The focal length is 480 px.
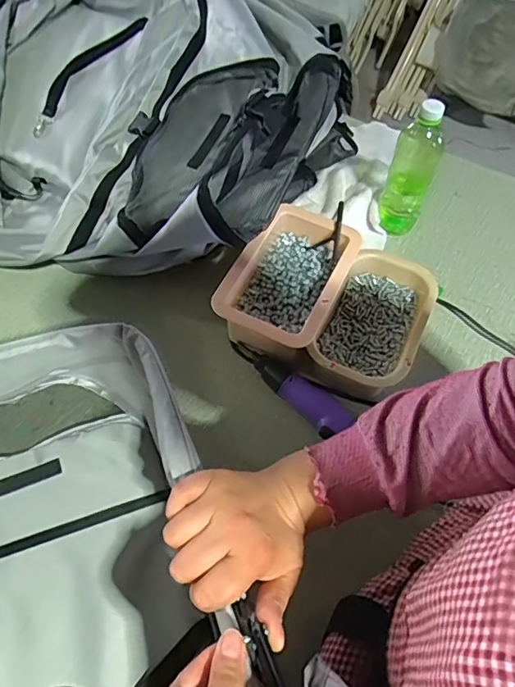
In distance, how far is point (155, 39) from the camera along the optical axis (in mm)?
750

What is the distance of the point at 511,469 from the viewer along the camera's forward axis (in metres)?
0.332

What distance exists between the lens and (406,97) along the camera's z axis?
226.5cm

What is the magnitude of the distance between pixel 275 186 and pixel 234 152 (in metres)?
0.067

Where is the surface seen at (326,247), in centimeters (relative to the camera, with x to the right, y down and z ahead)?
(9.7, -13.5, 68.2)

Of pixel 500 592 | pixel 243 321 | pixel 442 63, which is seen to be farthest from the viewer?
pixel 442 63

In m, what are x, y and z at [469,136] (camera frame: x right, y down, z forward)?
(1.007, -0.983, 2.303)

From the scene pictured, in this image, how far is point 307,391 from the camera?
0.608m

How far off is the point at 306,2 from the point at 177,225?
1920 millimetres

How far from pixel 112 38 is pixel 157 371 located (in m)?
0.662

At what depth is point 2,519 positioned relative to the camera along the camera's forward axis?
543 millimetres

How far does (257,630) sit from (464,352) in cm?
51.3

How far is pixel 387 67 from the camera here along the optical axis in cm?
243.6

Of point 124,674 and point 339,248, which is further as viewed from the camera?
point 339,248

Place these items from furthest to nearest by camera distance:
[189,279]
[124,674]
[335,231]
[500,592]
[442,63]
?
[442,63] > [189,279] > [335,231] > [124,674] > [500,592]

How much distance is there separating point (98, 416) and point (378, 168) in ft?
2.036

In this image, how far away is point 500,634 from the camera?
200 mm

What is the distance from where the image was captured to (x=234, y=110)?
666 millimetres

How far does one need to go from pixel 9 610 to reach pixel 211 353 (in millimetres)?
368

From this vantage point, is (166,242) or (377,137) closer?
(166,242)

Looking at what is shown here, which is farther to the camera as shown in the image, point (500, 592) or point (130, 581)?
point (130, 581)

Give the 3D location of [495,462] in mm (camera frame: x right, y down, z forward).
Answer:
(163, 82, 331)

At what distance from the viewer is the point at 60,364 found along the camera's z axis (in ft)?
1.484
